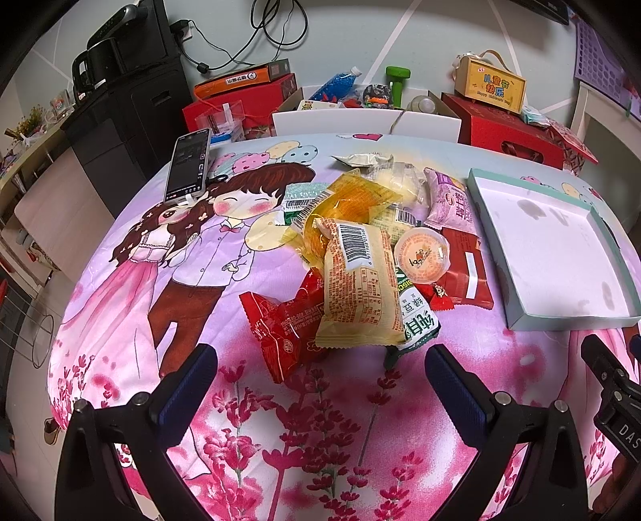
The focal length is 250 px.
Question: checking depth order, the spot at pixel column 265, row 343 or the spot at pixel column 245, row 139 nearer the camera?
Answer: the spot at pixel column 265, row 343

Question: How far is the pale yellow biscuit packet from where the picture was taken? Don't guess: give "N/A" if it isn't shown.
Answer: 5.9 inches

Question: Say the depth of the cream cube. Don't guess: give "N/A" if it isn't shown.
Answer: N/A

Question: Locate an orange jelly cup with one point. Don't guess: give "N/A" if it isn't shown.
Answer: column 421, row 255

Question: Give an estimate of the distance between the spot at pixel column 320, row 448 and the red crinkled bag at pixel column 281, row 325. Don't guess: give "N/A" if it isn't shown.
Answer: 3.7 inches

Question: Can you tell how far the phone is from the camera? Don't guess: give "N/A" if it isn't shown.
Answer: 13.9 inches

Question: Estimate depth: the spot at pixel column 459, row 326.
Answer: 7.2 inches

